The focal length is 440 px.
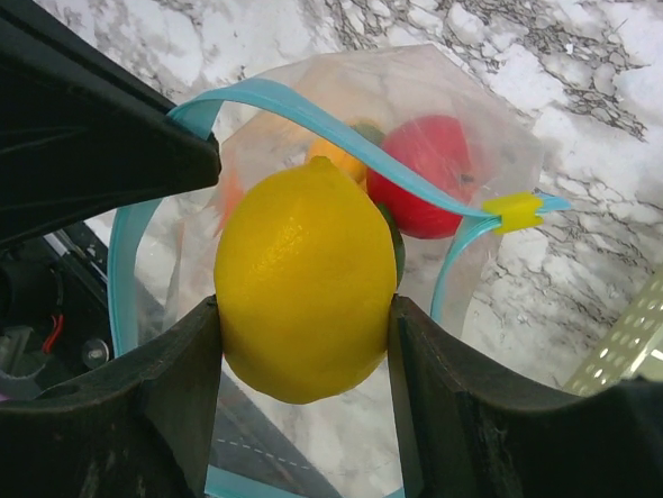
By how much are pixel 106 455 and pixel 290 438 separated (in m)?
0.35

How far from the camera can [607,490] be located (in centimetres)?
3.8

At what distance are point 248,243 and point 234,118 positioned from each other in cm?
31.1

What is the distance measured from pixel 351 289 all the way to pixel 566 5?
351 mm

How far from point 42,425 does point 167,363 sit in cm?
3.9

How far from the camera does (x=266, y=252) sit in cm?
12.5

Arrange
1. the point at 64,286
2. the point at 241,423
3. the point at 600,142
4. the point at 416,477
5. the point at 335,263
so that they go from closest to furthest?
the point at 416,477
the point at 335,263
the point at 600,142
the point at 241,423
the point at 64,286

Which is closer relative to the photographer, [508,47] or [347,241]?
[347,241]

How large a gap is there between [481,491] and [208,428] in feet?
0.24

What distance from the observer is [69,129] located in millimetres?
99

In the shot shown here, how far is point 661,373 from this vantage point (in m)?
0.32

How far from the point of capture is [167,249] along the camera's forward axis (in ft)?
1.38

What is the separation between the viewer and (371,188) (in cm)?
27.4

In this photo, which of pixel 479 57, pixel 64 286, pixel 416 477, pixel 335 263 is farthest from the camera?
pixel 64 286

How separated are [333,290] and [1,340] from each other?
48.7 cm

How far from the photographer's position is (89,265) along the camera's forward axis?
1.467 ft

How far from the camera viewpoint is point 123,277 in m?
0.15

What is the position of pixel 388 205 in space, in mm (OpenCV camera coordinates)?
(35, -27, 269)

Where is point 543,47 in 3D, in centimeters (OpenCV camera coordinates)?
(17.0, -16.1, 35.0)

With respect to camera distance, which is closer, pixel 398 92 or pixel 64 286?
pixel 398 92

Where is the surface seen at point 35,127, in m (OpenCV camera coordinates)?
(-0.065, -0.027, 0.095)

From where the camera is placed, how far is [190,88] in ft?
1.38

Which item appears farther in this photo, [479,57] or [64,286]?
[64,286]
